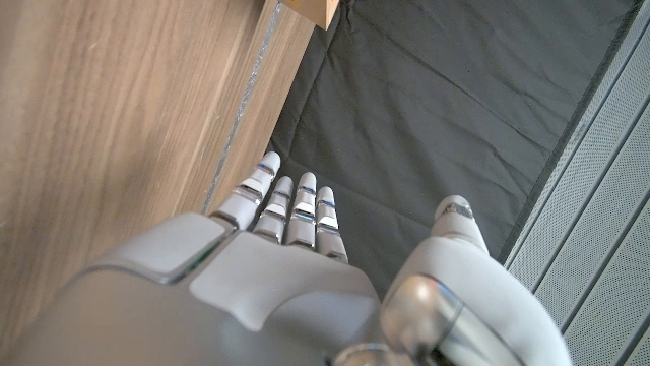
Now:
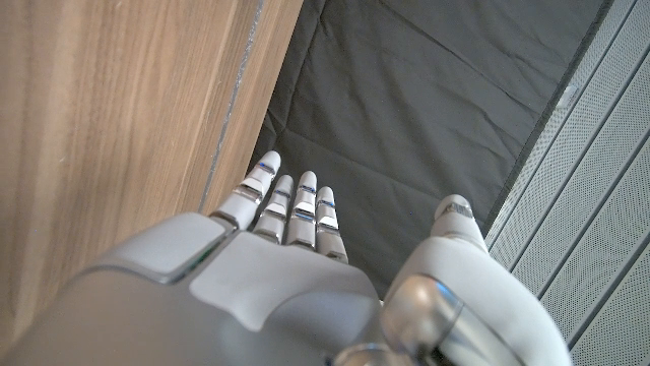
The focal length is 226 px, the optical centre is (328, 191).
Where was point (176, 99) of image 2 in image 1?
[164, 139]
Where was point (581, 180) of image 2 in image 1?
[591, 220]
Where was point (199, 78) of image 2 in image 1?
[194, 116]
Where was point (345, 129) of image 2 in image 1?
[350, 161]
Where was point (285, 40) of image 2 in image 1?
[292, 71]
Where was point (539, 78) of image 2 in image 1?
[549, 116]
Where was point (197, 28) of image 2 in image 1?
[193, 67]
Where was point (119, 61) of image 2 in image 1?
[90, 107]
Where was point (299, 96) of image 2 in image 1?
[303, 126]
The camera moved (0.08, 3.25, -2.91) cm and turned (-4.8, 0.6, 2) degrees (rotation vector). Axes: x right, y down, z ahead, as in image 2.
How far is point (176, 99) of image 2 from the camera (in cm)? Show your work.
Match in image 1: (164, 139)
Lens distortion: small, but non-square pixels can throw off triangulation
Depth by eye ≈ 23.8 cm
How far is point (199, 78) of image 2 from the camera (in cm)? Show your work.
Match in image 1: (194, 116)
Lens distortion: small, but non-square pixels can throw off triangulation
Depth by eye ≈ 26.6 cm
